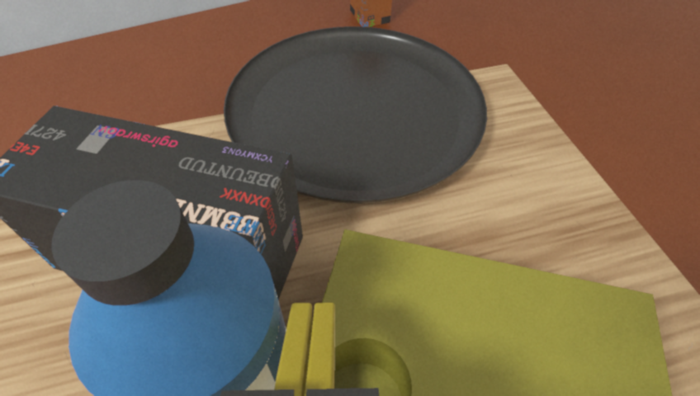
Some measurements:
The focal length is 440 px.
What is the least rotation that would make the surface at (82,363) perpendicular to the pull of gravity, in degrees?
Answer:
57 deg
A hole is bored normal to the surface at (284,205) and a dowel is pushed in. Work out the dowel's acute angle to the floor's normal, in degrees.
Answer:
90 deg
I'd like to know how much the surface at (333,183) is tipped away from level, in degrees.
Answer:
0 deg
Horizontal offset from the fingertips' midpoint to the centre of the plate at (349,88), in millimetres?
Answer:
213 millimeters
